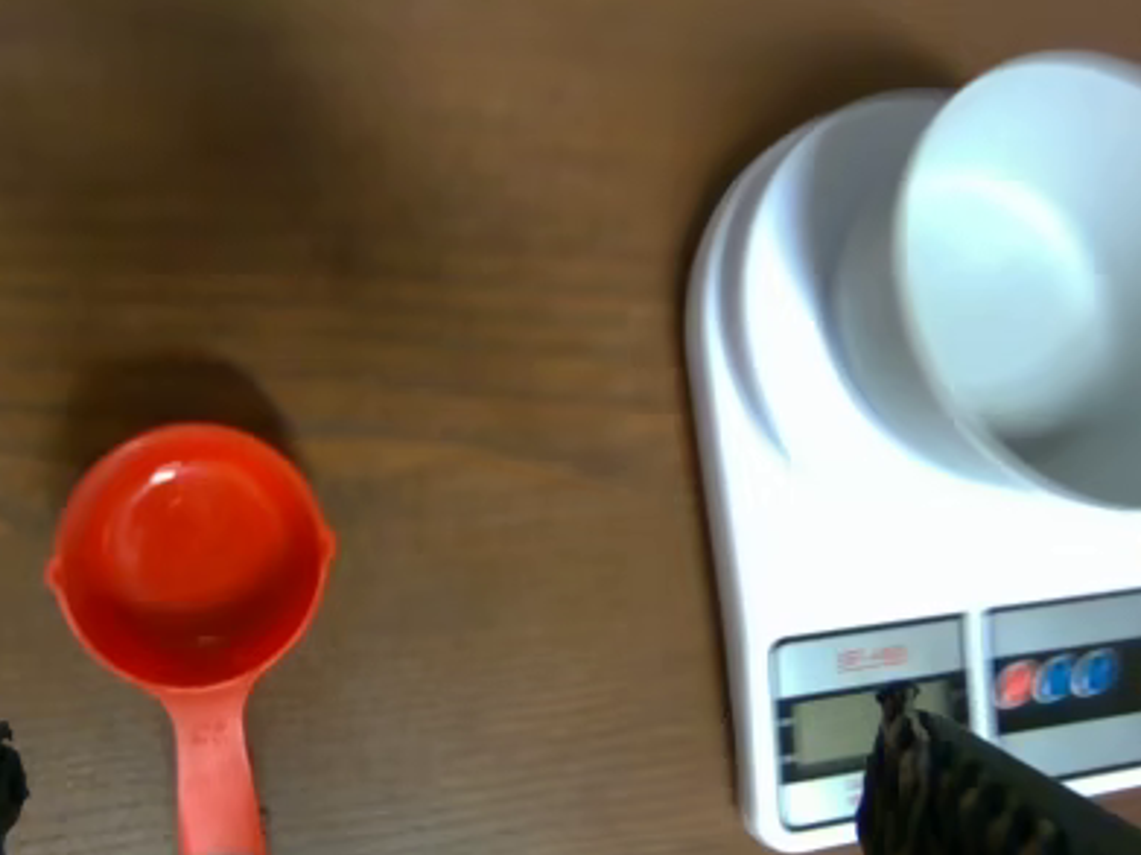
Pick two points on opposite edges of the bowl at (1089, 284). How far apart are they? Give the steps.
True span ~ 11.5 cm
Edges: (1098, 59), (1098, 503)
Apparent span = 503 - 59 = 444 px
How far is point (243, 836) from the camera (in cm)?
23.1
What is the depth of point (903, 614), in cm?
27.7
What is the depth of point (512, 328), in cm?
28.9
